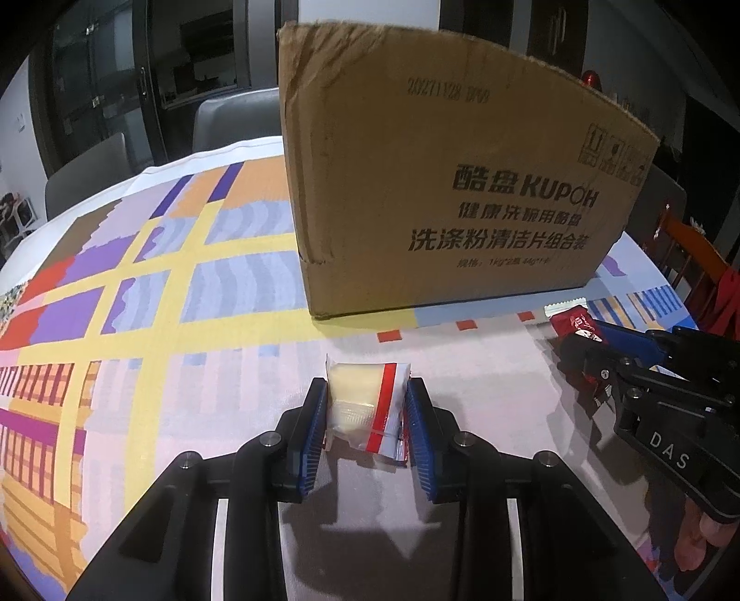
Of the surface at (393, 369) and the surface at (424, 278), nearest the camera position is the surface at (393, 369).
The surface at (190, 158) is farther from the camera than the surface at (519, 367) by 10.1 inches.
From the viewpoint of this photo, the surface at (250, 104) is 16.5 inches away.
